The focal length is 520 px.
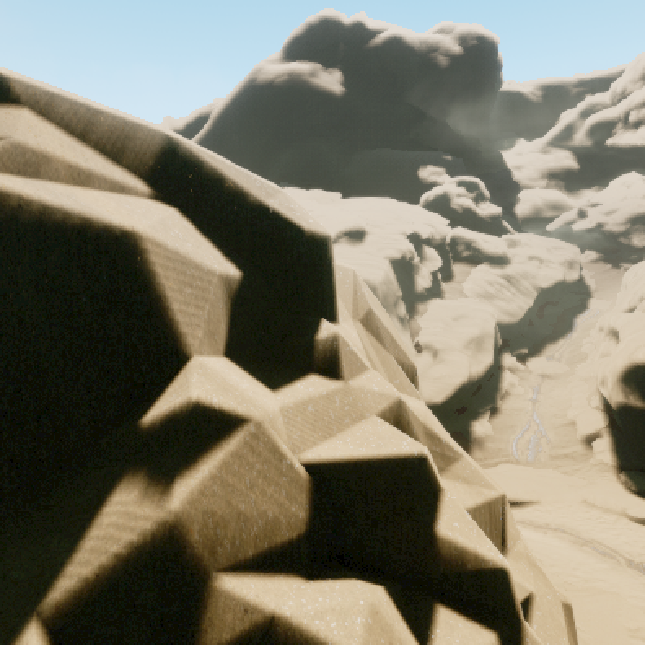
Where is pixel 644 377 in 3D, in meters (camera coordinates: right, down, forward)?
(15.18, 2.55, 23.31)

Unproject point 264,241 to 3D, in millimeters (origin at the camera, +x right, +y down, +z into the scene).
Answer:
(-295, -440, 2796)

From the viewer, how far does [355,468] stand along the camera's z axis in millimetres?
2246

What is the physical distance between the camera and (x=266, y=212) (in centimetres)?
283

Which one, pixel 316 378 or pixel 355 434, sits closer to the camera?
pixel 355 434

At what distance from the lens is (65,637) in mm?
1569

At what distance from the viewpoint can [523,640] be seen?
2.27 metres

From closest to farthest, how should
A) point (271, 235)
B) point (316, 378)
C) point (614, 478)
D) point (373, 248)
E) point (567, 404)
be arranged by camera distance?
point (316, 378) < point (271, 235) < point (614, 478) < point (567, 404) < point (373, 248)

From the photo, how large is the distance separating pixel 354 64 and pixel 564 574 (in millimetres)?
73025

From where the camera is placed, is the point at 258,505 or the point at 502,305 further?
the point at 502,305

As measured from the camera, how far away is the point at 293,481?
2.08m

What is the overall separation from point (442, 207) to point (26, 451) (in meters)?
52.0

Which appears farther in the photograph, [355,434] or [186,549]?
[355,434]

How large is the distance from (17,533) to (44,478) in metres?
0.18

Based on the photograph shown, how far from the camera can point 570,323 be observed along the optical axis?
39.9 metres

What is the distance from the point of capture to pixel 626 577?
1678cm

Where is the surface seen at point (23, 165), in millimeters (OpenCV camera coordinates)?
(-1074, -584, 1988)

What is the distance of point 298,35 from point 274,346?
83723mm

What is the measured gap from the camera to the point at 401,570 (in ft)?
7.39

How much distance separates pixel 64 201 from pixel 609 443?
93.8ft

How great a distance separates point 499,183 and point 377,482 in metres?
69.6

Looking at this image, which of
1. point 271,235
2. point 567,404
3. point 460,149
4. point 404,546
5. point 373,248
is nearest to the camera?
point 404,546

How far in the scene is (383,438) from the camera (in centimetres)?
239
